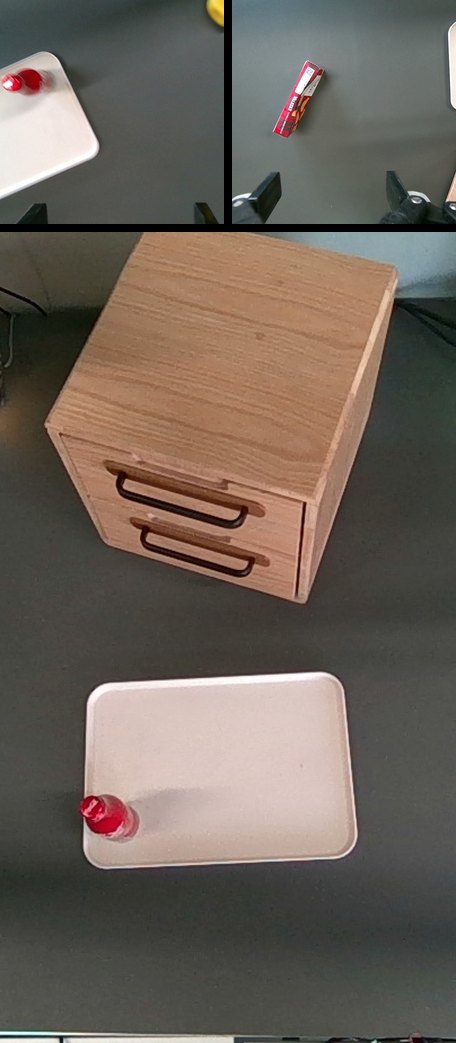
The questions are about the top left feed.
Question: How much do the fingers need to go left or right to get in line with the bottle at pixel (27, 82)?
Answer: 176 mm to the left

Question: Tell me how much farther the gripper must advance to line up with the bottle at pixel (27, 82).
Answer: 288 mm

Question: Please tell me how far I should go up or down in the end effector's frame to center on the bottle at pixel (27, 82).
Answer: 86 mm up

